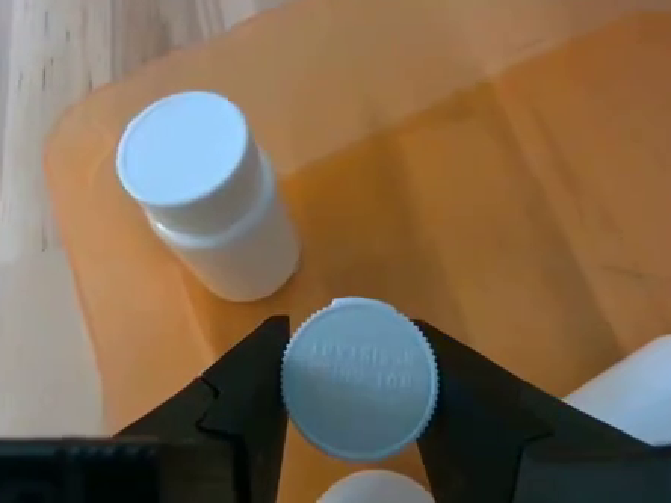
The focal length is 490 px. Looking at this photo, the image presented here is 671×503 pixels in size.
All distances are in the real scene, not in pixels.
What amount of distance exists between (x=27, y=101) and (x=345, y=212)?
177mm

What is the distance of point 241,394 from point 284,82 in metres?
0.187

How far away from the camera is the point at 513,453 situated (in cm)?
6.3

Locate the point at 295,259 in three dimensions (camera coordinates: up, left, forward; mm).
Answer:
(-3, 15, 182)

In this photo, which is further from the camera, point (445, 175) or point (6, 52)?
point (6, 52)

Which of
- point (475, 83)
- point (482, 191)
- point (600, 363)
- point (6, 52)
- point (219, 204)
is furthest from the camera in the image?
point (6, 52)

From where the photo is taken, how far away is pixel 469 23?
23.1 centimetres

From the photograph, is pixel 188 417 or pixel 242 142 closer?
pixel 188 417

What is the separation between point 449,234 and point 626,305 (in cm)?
6.3

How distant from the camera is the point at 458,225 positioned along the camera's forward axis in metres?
0.188

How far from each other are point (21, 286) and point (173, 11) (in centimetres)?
16.2

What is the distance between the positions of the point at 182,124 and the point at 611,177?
158mm

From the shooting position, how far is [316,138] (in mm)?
211

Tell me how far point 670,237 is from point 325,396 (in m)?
0.156

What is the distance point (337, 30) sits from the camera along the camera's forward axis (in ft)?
0.778

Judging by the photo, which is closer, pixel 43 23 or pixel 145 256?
pixel 145 256

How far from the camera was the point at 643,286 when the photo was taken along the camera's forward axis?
172mm

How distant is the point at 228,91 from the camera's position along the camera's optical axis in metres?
0.228

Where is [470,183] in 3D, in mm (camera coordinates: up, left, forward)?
(26, -53, 195)

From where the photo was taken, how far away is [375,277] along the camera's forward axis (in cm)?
18.2

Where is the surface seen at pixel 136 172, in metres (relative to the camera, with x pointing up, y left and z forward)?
(0.020, 0.051, 0.122)

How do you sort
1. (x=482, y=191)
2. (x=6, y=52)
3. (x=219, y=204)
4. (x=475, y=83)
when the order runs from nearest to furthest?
1. (x=219, y=204)
2. (x=482, y=191)
3. (x=475, y=83)
4. (x=6, y=52)

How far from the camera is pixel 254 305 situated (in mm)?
181
